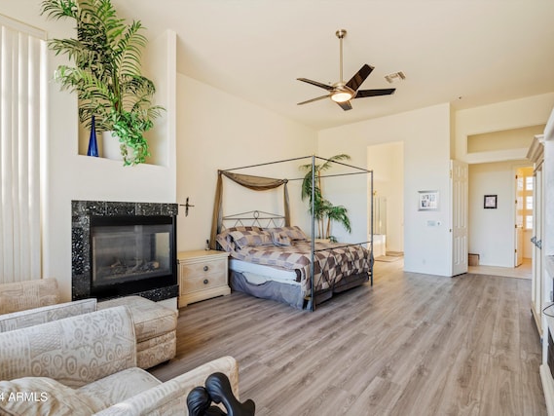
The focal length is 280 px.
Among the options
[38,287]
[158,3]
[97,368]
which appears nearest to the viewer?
[97,368]

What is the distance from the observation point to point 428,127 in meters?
5.68

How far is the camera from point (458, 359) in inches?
94.8

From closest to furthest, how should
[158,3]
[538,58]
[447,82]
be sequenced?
[158,3] → [538,58] → [447,82]

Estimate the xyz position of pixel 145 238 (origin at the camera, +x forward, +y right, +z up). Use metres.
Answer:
(3.17, -1.44, -0.33)

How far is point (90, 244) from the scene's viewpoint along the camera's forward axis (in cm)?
271

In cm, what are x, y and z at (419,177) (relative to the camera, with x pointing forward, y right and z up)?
(586, 302, 64)

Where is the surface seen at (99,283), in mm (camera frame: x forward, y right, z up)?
(2779, -1688, -717)

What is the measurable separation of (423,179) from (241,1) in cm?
475

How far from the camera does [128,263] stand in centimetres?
304

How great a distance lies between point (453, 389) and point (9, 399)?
97.5 inches

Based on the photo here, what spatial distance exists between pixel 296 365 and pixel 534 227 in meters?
3.26

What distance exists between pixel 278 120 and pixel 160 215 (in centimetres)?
392

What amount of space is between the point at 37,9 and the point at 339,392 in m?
3.92

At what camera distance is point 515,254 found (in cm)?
630

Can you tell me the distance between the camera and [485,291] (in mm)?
4397

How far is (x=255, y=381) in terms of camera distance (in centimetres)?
214

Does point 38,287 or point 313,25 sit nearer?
point 38,287

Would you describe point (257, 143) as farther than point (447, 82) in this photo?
Yes

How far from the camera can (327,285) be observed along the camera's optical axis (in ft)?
12.8

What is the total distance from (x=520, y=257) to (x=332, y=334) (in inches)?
268

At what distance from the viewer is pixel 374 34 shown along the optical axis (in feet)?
10.8
